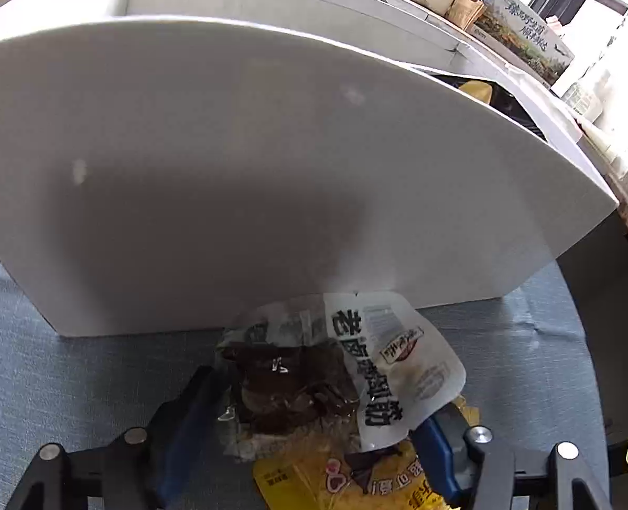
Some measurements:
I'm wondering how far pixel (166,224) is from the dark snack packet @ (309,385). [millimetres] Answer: about 69 millimeters
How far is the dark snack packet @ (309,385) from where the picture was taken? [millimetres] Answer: about 102 millimeters
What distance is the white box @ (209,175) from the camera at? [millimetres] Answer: about 63 millimeters
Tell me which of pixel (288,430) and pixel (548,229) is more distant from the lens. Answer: pixel (548,229)
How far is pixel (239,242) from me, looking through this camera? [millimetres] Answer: about 85 millimeters
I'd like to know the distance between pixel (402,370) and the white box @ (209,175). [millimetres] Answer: about 87 millimeters
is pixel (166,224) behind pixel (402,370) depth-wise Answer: nope
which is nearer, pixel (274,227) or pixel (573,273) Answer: pixel (274,227)
